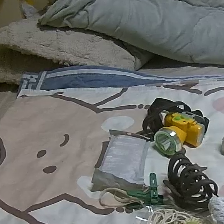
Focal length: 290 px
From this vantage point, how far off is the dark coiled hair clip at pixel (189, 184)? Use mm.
351
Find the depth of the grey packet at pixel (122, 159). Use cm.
44.6
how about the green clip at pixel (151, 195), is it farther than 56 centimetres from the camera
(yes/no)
no
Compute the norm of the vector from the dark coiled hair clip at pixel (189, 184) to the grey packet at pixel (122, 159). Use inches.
5.0
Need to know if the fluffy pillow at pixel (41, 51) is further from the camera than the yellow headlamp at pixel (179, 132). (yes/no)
yes
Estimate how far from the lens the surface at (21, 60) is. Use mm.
764
